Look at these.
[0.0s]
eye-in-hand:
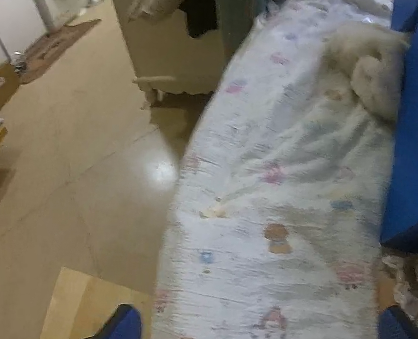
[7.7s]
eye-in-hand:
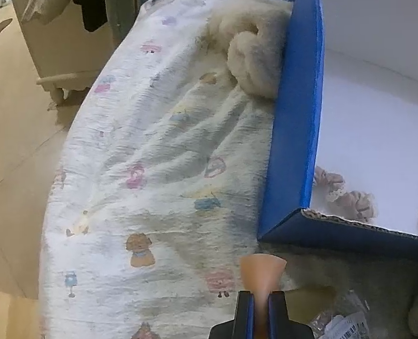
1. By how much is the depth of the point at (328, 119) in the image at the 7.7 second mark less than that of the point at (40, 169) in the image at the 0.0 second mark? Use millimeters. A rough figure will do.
793
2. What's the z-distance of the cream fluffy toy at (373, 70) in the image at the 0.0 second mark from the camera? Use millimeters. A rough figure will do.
264
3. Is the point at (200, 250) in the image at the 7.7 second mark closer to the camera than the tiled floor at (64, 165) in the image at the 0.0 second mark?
Yes.
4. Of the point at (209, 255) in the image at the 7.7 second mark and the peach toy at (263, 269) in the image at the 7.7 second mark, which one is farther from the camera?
point at (209, 255) in the image at the 7.7 second mark
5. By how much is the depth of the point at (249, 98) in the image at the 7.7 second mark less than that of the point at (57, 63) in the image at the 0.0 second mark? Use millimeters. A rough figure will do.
1377
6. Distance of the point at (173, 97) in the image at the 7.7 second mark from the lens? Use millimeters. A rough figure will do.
294
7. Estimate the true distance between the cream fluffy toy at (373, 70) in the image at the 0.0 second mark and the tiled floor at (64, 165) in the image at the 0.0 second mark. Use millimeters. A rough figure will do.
1061
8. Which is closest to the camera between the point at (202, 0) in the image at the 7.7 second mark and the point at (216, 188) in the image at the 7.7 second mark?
point at (216, 188) in the image at the 7.7 second mark
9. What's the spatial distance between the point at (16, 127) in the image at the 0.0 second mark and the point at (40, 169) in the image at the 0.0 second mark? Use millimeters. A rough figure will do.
483
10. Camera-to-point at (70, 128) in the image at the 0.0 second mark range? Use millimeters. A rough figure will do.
1167
